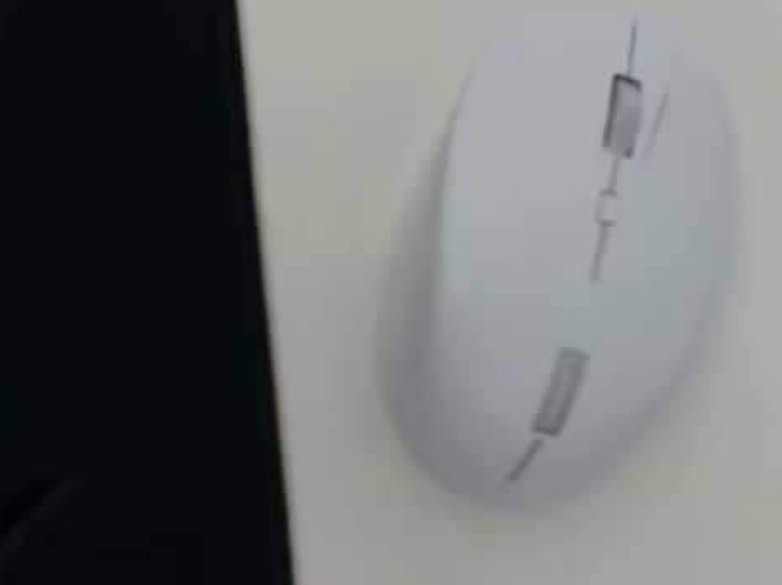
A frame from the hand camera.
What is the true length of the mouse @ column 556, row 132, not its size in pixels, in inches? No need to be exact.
My estimate is 4 in.
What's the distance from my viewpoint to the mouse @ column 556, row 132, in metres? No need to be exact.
About 0.20 m from the camera.
